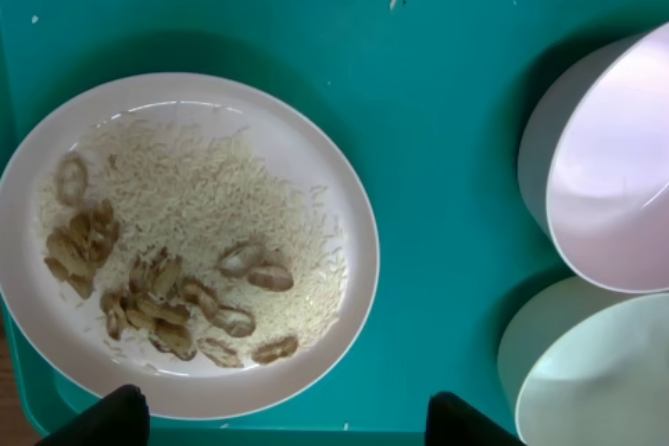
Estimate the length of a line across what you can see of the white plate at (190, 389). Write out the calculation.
Actual span ~ 18.3 cm
Opposite edges: (0, 181), (370, 308)
Apparent span = sqrt((370 - 0)**2 + (308 - 181)**2) = 391 px
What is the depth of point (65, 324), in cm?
24.2
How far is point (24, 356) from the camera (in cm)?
24.3
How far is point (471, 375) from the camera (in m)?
0.285
